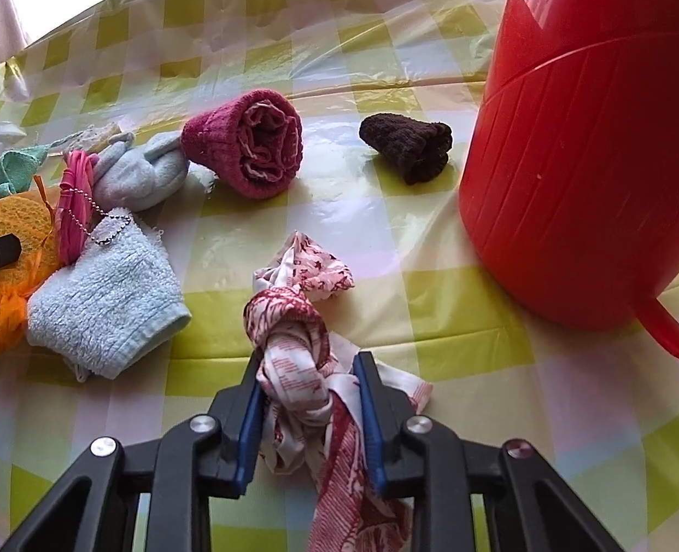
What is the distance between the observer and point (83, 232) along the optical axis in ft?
0.48

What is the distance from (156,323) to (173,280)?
0.02 metres

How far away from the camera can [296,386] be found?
0.301 feet

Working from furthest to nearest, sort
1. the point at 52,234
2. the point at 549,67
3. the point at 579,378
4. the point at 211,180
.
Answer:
the point at 211,180
the point at 52,234
the point at 579,378
the point at 549,67

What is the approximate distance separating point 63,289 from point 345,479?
15.3 cm

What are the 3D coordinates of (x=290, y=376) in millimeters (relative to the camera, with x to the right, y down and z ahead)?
(-14, 29, 93)

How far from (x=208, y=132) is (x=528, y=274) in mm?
182

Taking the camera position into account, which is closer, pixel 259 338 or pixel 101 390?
pixel 259 338

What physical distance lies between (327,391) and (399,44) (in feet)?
1.15

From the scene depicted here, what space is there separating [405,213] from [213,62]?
322 millimetres

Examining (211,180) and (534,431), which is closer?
(534,431)

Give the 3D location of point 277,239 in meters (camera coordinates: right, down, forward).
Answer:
(-0.034, -0.020, 0.180)

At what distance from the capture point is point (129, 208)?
0.17 metres

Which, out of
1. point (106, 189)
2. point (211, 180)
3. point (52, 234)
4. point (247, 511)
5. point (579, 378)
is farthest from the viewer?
point (211, 180)

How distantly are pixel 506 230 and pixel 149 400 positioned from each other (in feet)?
0.58

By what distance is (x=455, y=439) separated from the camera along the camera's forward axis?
0.07 m

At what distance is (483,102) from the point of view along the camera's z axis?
5.16 inches

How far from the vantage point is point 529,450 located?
66 millimetres

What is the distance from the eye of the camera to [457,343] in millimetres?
140

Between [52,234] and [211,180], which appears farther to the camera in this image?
[211,180]

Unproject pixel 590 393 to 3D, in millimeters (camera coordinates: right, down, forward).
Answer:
(120, 54, 119)

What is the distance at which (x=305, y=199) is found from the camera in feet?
0.65

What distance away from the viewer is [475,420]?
0.392ft
